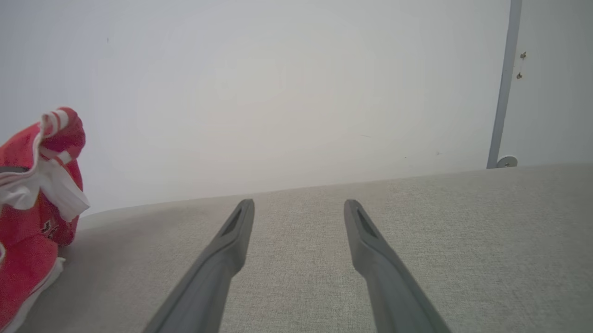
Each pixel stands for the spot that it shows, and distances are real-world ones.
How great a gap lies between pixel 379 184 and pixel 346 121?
0.604 feet

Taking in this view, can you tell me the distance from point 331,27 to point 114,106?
1.712 ft

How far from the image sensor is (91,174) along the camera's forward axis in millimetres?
645

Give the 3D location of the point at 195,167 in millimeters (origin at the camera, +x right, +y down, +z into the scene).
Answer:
(-253, 4, 584)

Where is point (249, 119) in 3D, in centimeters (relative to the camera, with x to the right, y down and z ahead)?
(-10.1, -10.4, 50.8)

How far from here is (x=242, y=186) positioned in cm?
58.9

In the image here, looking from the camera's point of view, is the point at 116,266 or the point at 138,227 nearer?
the point at 116,266

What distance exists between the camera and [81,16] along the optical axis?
1.515 ft

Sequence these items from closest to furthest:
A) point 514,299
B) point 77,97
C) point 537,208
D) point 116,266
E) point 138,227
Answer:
point 514,299 → point 537,208 → point 116,266 → point 138,227 → point 77,97

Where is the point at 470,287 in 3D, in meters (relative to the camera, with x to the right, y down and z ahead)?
(0.139, 0.096, 0.177)

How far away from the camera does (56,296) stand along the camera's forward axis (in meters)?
0.288

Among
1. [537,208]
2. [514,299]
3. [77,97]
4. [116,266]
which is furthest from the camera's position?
[77,97]

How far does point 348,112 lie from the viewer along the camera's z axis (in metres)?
0.473

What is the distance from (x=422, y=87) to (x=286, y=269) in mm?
412

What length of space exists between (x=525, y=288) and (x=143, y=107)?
2.236 ft

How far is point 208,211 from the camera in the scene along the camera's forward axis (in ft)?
1.292

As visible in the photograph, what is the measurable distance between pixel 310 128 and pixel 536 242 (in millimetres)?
384

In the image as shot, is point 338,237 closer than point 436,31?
Yes

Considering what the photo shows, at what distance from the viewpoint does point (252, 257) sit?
0.870 feet

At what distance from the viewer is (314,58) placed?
1.440 ft

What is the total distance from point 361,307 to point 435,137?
411 millimetres

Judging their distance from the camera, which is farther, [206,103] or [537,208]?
[206,103]

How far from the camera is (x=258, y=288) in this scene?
225 mm
